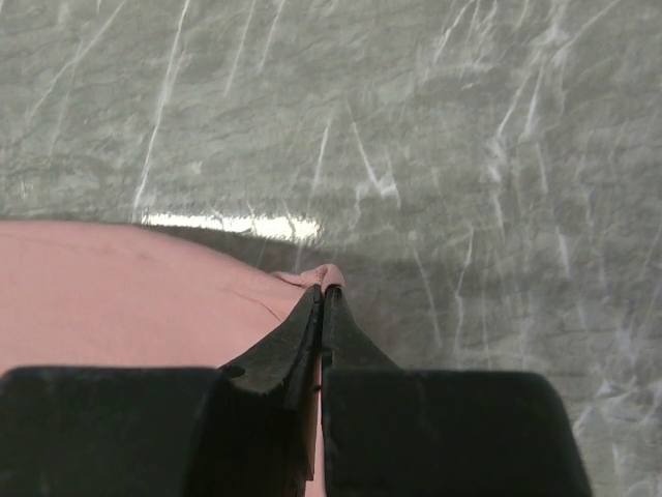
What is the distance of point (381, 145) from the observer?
0.750 ft

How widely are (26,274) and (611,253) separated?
0.376m

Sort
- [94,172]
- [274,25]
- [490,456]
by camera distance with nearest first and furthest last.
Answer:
[490,456]
[274,25]
[94,172]

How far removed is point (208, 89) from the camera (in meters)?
0.251

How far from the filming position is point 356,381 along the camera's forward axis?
1.32 inches

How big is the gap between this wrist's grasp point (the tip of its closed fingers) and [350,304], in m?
0.089

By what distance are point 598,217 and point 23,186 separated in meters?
0.367

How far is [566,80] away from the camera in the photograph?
0.677 ft

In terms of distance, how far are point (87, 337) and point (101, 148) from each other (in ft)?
0.437

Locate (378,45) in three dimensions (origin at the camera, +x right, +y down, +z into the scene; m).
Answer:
(0.022, -0.113, 0.227)

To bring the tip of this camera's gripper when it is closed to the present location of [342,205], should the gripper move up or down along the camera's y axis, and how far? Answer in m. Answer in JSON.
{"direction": "up", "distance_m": 0.042}

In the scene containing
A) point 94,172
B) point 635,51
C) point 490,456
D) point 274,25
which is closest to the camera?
point 490,456

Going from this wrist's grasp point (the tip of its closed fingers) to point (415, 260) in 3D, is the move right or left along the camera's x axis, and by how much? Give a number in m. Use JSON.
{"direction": "right", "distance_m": 0.048}

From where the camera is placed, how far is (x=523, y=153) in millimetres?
212

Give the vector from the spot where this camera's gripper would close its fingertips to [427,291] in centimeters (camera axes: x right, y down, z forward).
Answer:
(5.5, 0.7, 7.7)

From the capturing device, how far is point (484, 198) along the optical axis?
8.57 inches

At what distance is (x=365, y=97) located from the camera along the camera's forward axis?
9.04 inches

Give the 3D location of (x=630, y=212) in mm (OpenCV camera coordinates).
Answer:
(147, -17, 202)

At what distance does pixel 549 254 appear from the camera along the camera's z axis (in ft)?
0.694

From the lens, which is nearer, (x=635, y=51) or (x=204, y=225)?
(x=635, y=51)

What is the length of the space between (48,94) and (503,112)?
297 millimetres

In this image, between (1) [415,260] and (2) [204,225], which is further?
(2) [204,225]

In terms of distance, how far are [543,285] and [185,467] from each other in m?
0.218

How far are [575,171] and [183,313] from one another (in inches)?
9.66

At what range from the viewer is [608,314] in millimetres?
206

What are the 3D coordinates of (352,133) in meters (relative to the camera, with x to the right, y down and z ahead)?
(0.007, -0.065, 0.232)
